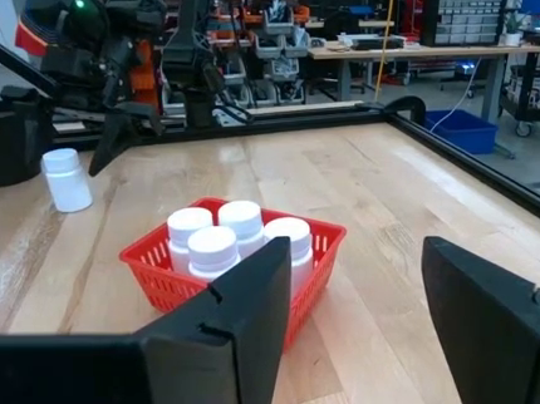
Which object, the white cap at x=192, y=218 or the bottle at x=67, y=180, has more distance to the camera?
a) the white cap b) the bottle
b)
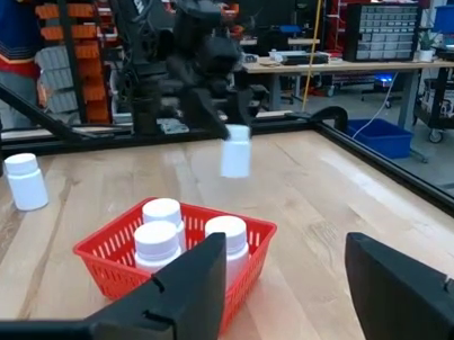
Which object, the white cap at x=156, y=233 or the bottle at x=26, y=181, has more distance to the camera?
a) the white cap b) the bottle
b)
